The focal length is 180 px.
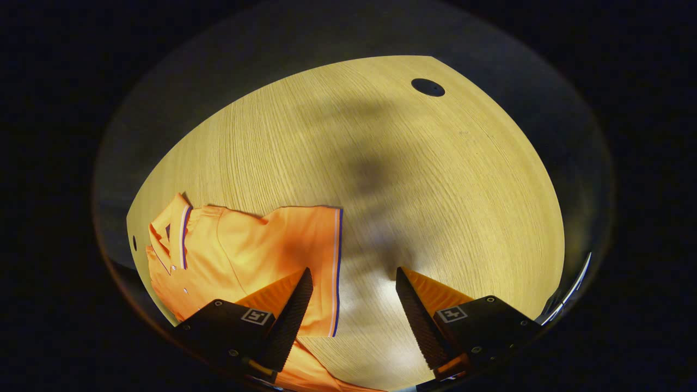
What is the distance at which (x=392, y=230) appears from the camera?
0.159 metres

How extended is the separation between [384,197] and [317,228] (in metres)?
0.072

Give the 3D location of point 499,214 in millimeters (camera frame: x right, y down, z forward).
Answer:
(179, 17, 151)

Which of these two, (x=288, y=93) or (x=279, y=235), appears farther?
(x=288, y=93)

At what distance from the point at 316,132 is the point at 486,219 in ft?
0.751

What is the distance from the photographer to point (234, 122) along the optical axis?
206mm

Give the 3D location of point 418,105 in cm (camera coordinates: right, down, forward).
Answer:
(9.4, -14.7, 19.1)

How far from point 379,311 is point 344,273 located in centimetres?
6.0

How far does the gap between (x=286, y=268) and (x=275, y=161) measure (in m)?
0.132

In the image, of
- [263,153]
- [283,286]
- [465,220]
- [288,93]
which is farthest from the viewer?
[288,93]

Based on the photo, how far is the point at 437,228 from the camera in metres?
0.156

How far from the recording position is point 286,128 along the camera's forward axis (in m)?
0.194

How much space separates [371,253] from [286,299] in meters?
0.091

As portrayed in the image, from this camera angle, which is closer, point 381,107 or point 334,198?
point 334,198

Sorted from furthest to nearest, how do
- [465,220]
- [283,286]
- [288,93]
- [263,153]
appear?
[288,93] → [263,153] → [465,220] → [283,286]

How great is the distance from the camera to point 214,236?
6.65 inches

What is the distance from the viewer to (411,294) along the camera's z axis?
0.100m

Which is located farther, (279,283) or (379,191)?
(379,191)

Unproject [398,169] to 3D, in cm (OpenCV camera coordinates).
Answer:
(5.1, -3.7, 17.2)

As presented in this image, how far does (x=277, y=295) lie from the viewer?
0.096 metres

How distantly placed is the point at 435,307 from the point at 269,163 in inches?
8.55

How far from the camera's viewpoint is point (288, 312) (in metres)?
0.081

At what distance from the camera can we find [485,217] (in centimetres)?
15.2
